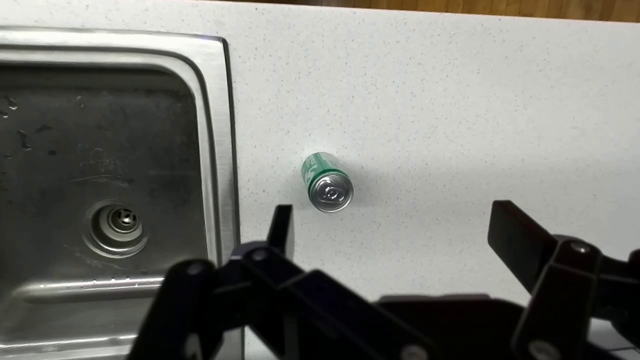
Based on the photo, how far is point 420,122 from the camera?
21.48 inches

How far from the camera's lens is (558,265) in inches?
3.99

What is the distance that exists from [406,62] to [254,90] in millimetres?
215

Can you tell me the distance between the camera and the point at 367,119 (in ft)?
1.750

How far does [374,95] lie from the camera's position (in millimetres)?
523

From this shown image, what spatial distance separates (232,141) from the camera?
0.510m

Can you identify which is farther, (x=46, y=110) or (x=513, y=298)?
(x=513, y=298)

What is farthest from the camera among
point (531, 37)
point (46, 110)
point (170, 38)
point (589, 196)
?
point (589, 196)

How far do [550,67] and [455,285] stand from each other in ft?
1.267

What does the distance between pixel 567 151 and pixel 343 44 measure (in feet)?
1.346

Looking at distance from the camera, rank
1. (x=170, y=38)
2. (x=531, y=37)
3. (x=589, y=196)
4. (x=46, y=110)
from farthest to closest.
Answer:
(x=589, y=196)
(x=46, y=110)
(x=531, y=37)
(x=170, y=38)

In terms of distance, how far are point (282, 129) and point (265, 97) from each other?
50 mm

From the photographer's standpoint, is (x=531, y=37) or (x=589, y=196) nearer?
(x=531, y=37)

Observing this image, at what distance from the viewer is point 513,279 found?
0.670 metres

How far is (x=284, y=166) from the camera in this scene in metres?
0.537

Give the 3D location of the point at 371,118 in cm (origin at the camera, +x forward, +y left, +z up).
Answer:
(53.4, -7.1, 9.1)

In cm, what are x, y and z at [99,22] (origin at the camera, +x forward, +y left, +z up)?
(44.7, 27.1, 19.3)

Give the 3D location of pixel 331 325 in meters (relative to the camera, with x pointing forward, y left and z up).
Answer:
(0.081, -0.002, -0.032)

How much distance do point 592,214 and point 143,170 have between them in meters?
0.788

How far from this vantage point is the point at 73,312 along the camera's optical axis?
0.631m

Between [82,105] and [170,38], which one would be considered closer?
[170,38]

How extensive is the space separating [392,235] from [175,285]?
52.7cm

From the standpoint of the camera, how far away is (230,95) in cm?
49.5
